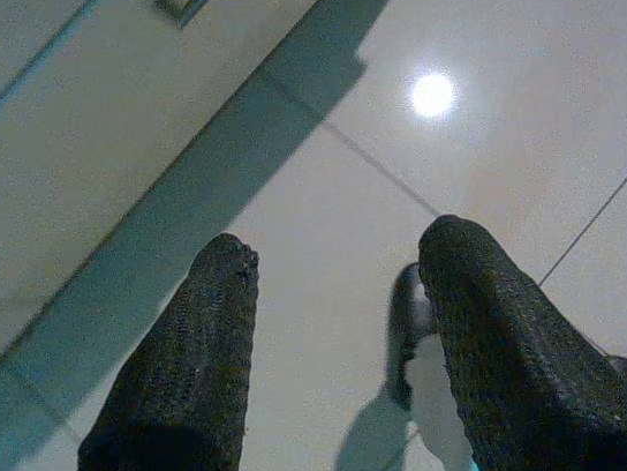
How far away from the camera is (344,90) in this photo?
66.6 centimetres

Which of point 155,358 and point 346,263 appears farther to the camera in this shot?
point 346,263

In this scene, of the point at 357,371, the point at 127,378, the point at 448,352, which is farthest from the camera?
the point at 357,371

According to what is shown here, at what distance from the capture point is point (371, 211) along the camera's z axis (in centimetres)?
64.9

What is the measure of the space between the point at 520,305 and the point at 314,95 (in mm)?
636

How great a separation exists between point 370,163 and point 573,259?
297 mm

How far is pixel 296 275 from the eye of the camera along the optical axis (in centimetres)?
64.8

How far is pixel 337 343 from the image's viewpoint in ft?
2.077

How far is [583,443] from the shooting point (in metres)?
0.055

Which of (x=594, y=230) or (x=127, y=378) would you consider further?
(x=594, y=230)

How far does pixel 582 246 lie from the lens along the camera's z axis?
627 mm

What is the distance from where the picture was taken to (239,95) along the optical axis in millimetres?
672

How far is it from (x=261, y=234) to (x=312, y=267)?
0.085 metres

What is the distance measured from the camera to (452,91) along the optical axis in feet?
2.154

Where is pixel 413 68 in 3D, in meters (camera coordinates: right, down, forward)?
(0.142, -0.237, 0.663)

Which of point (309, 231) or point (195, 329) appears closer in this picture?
point (195, 329)

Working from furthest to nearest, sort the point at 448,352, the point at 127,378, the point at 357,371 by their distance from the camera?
the point at 357,371, the point at 448,352, the point at 127,378

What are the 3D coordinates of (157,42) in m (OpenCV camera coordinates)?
(-0.128, -0.158, 0.376)

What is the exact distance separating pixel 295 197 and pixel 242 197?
7.5cm

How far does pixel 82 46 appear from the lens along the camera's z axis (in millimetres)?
318

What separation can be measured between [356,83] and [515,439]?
2.133 ft

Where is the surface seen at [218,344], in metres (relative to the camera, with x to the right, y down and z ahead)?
(-0.014, 0.016, 0.069)
